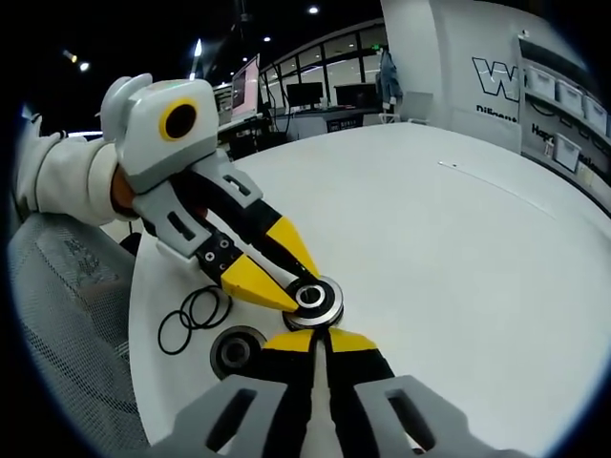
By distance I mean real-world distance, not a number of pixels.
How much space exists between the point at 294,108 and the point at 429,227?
2827mm

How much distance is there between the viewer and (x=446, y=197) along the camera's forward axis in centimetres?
23.9

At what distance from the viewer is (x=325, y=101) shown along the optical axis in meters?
2.07

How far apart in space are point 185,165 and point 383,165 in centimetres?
33.4

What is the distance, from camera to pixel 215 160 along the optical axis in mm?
138

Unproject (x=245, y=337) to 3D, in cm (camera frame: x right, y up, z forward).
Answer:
(-4.1, -6.2, 10.6)

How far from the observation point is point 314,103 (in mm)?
2260

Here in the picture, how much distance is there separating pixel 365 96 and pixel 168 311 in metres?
2.66

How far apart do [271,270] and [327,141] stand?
0.50 m

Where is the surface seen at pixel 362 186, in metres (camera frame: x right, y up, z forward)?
(0.072, 0.072, 0.286)

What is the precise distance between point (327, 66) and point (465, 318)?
14.976 feet

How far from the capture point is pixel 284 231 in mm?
133

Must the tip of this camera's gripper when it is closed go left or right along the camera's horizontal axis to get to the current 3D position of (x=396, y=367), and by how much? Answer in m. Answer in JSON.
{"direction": "right", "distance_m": 0.046}

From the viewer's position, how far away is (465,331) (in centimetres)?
9.9

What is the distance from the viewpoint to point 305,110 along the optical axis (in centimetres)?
228.8

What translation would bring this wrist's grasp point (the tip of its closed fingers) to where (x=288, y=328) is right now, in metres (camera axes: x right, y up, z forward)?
(-0.021, -0.002, 0.001)

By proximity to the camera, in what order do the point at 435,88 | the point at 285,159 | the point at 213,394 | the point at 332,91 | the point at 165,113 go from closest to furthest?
the point at 213,394
the point at 165,113
the point at 285,159
the point at 435,88
the point at 332,91

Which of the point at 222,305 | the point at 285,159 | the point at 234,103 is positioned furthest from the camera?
the point at 234,103

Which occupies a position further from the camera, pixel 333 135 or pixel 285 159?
pixel 333 135

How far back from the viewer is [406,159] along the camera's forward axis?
14.57 inches

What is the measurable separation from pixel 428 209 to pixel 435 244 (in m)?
0.07

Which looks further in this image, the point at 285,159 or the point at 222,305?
the point at 285,159

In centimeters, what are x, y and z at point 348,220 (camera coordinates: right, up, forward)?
(3.9, 1.6, 22.1)

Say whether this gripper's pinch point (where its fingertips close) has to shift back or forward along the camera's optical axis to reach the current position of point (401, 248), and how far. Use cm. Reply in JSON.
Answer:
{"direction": "forward", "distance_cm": 5.0}

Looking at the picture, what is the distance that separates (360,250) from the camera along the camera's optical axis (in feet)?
0.60

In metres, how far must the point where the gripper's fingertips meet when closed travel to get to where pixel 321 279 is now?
0.03

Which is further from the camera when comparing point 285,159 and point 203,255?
point 285,159
